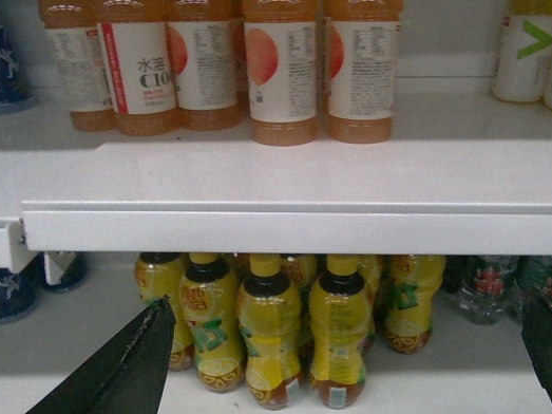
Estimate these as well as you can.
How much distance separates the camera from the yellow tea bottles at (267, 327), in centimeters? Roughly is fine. About 42 cm.
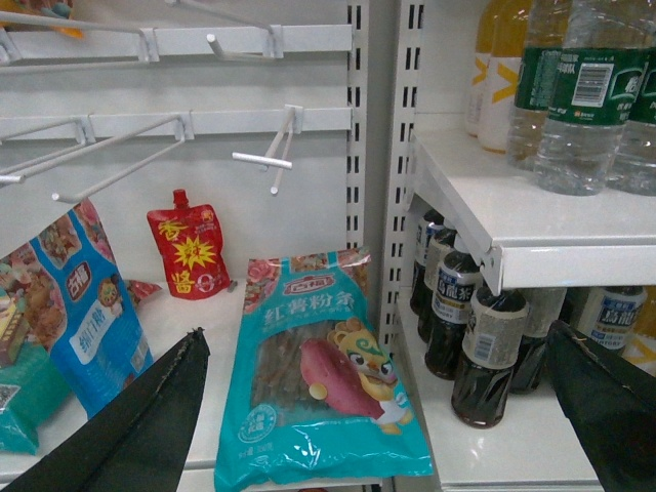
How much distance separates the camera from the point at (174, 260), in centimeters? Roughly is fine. About 62 cm.
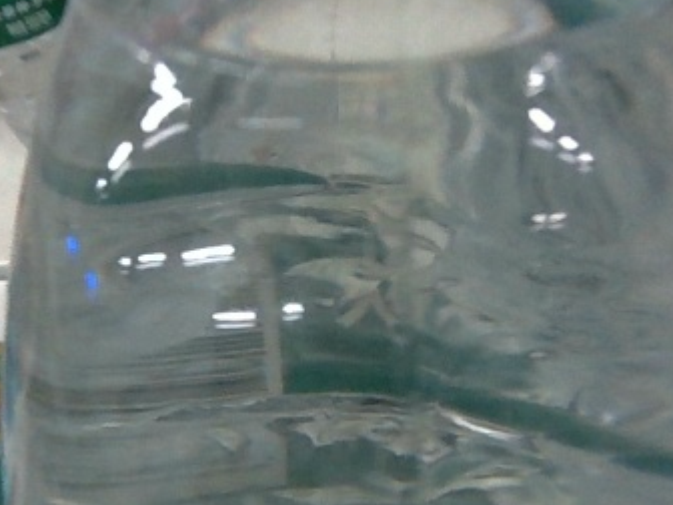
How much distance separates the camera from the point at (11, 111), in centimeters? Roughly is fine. About 38 cm.
